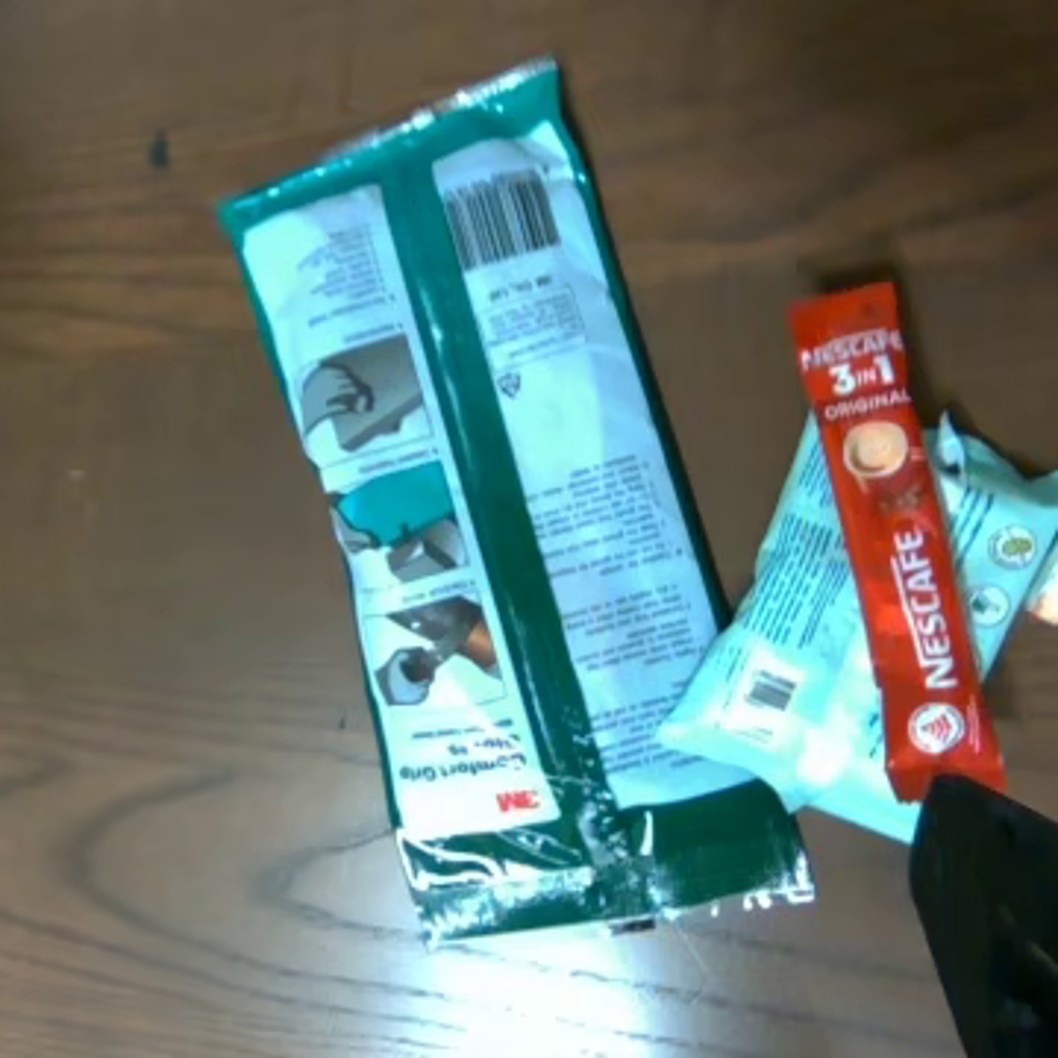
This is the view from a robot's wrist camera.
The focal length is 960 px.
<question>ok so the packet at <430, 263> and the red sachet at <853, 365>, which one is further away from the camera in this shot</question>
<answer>packet</answer>
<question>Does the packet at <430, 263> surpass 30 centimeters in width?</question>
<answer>no</answer>
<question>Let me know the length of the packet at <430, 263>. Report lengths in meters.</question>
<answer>0.30</answer>
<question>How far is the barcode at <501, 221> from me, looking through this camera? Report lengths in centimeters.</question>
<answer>34</answer>
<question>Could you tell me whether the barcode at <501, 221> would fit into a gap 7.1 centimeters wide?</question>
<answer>yes</answer>
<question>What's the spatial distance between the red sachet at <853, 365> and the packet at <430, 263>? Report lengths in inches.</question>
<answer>6</answer>
